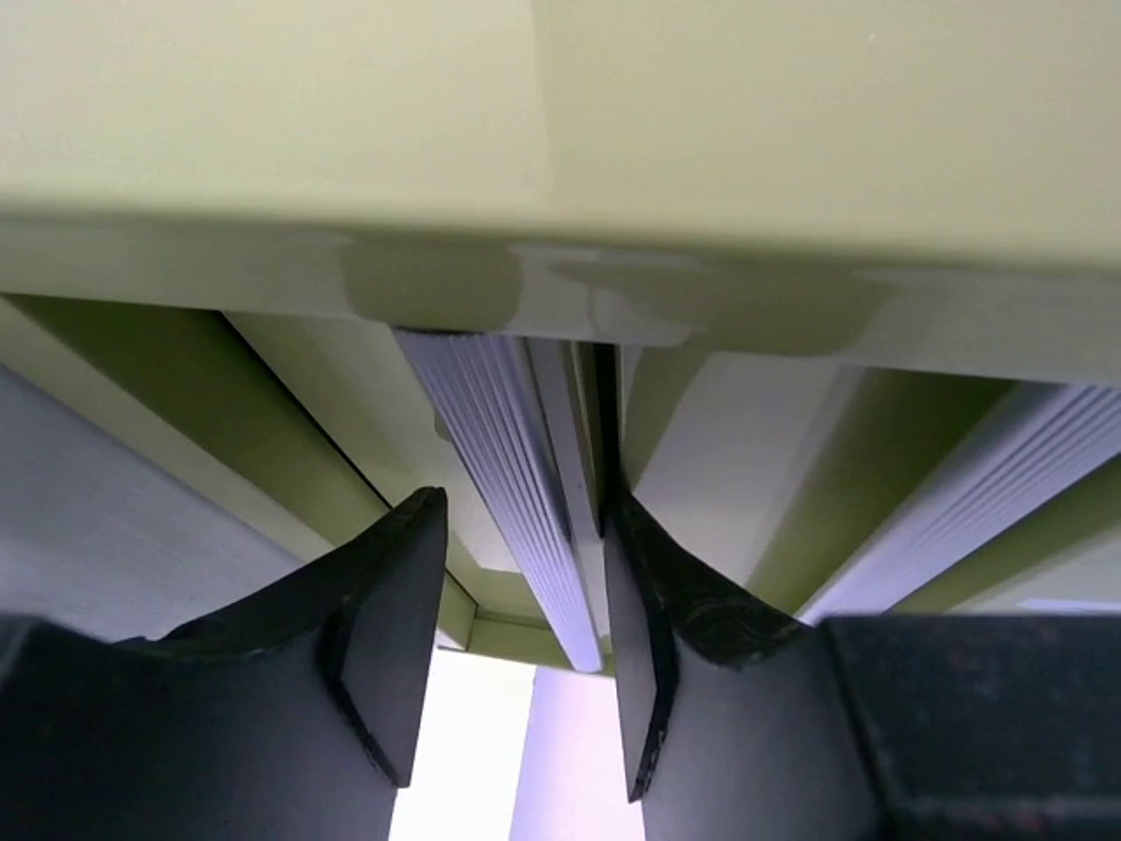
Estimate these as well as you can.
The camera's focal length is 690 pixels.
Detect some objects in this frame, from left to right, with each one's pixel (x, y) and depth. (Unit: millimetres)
1. ribbed grey strip: [482, 388], 80 mm
2. ribbed grey strip: [1041, 440], 69 mm

